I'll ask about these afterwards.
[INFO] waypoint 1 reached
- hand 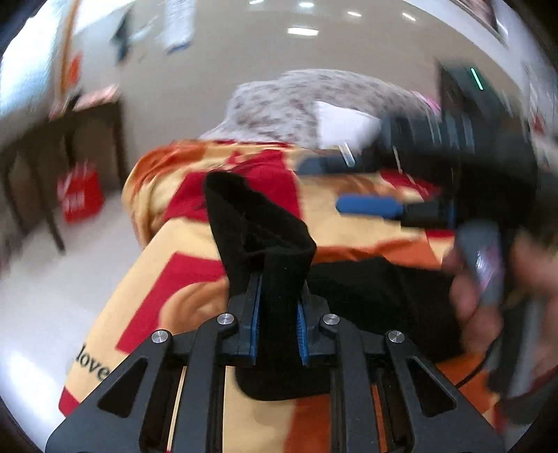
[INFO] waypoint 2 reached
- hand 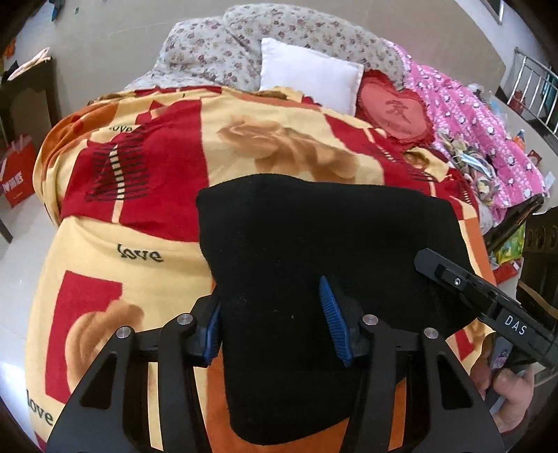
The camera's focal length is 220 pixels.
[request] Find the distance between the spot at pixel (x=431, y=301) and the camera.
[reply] About 12.2 centimetres
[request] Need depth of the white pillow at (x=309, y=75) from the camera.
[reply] About 59.6 centimetres
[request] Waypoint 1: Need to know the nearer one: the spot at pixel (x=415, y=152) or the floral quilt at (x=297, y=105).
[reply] The spot at pixel (x=415, y=152)
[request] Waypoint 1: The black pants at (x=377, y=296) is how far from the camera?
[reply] About 21.2 centimetres
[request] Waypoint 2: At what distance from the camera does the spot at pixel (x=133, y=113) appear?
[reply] About 35.8 centimetres
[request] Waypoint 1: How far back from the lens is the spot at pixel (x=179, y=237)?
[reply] About 31.0 centimetres
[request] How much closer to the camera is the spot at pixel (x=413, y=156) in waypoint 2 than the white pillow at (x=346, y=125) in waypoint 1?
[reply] 11.1 centimetres
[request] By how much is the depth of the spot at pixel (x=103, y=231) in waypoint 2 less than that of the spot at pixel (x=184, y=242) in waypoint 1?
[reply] 10.1 centimetres
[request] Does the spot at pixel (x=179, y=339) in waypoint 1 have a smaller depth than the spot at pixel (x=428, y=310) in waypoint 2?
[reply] Yep
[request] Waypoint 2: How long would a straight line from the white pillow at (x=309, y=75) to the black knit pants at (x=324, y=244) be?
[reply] About 71.8 centimetres
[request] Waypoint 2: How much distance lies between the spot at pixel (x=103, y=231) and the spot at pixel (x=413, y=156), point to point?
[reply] About 92.8 centimetres
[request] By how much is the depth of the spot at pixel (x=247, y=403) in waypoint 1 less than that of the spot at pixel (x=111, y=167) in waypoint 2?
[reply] 7.5 centimetres
